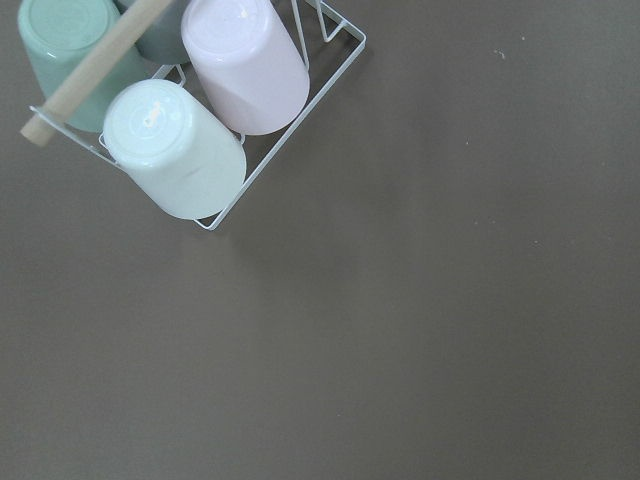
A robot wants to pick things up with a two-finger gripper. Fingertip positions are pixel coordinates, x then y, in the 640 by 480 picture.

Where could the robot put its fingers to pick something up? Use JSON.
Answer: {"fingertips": [[128, 199], [221, 102]]}

